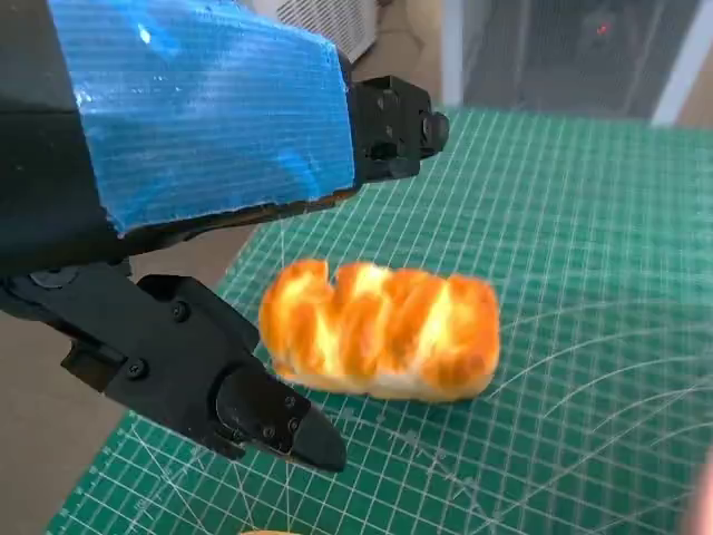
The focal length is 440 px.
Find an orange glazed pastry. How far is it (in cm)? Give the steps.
Position in the image: (384, 333)
Opposite edges: (260, 316), (498, 345)
Apparent size = sqrt((498 - 260)^2 + (345 - 316)^2) = 240 px
Actual size ≈ 10.7 cm
Distance = focal length * actual size / apparent size = 440 * 10.7 / 240 = 19.6 cm
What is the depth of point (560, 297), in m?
0.23
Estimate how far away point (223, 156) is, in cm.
6.5
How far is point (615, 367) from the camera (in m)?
0.20
